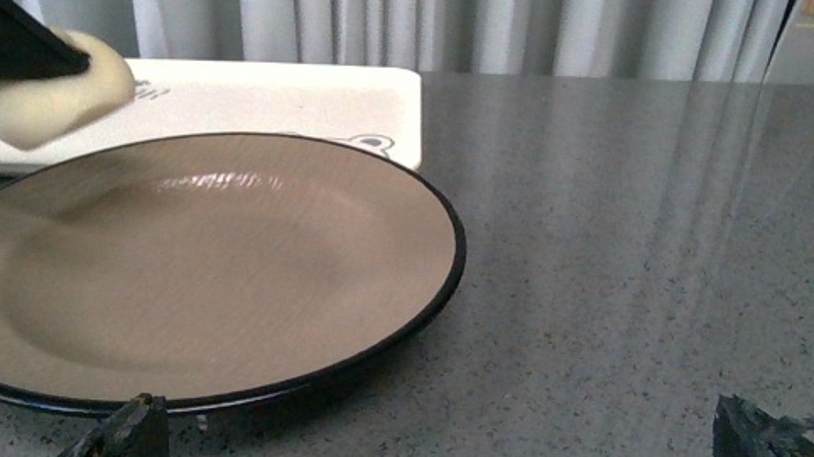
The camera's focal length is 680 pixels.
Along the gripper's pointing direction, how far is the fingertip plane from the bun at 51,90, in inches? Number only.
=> 8.4
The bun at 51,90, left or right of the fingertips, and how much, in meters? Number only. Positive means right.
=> -0.148
